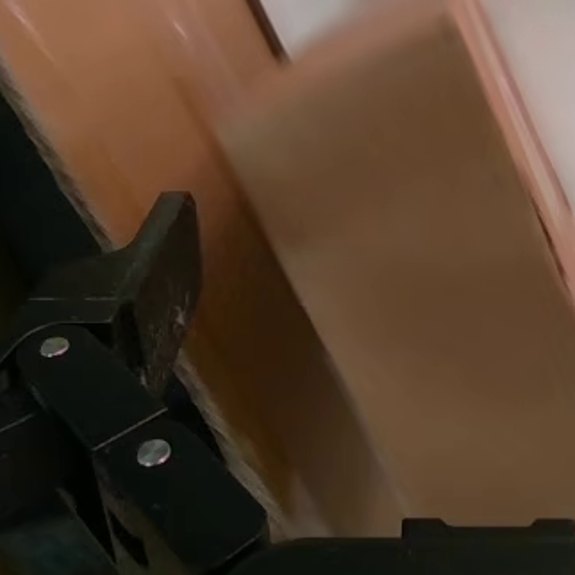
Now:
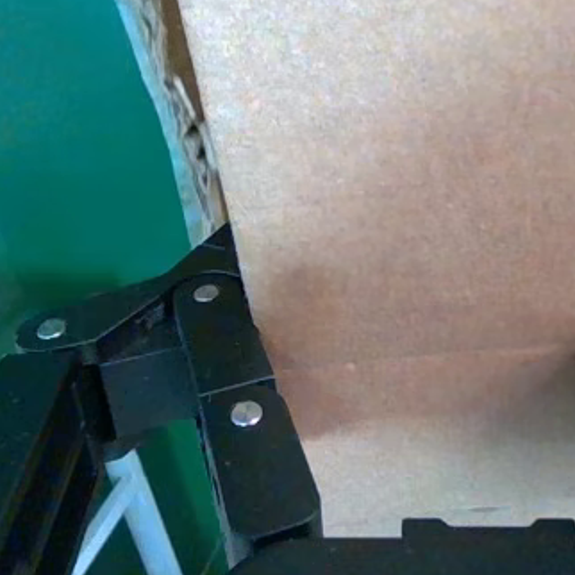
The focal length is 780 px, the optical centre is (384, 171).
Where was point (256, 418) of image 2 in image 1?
on the gripper
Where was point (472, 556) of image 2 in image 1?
on the gripper
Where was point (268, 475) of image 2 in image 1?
on the gripper
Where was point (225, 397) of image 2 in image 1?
on the gripper
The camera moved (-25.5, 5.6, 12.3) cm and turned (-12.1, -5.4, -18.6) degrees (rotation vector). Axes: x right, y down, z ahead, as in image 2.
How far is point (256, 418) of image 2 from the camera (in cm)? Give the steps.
Match in image 1: it moves with the camera, so can't triangulate
Depth by eye ≈ 9.6 cm
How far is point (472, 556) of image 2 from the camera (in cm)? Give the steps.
Match in image 1: it moves with the camera, so can't triangulate
Depth by eye ≈ 7.3 cm
